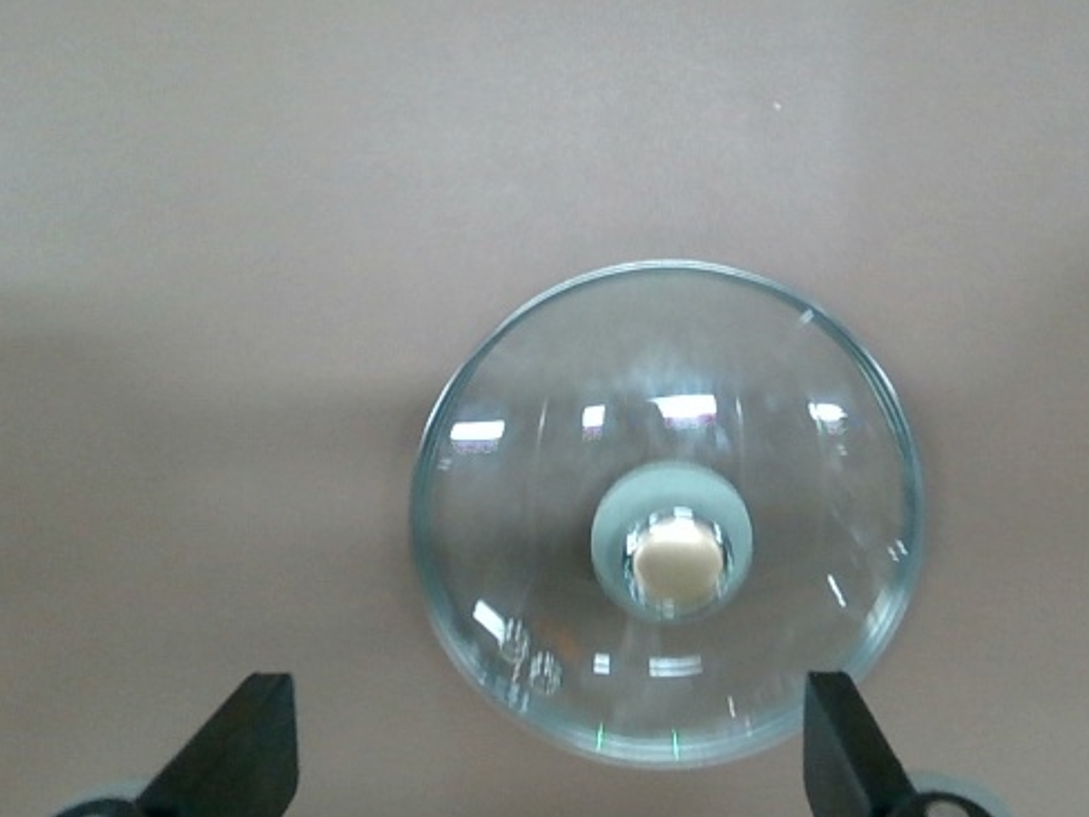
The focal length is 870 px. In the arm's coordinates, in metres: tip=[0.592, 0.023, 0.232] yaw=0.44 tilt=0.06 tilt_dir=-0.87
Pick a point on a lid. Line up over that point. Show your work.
Lid: at (534, 489)
Where the gripper would land: (577, 423)
Gap right in the image ~ -0.020 m
Gap up in the image ~ -0.031 m
Image right, in the arm's axes = (cos(yaw), sin(yaw)) = (cos(0.44), sin(0.44)) = (0.905, 0.426)
Image up, in the arm's axes = (-sin(yaw), cos(yaw)) = (-0.426, 0.905)
Move = gap right * image right + gap up * image up = -0.020 * (0.905, 0.426) + (-0.031) * (-0.426, 0.905) = (-0.005, -0.037) m
New position = tip + move = (0.592, 0.023) + (-0.005, -0.037) = (0.587, -0.014) m
Distance to move = sqrt((-0.005)**2 + (-0.037)**2) = 0.037 m
Lined up before moving (within 0.02 m)? 0.037 >= 0.02, so no
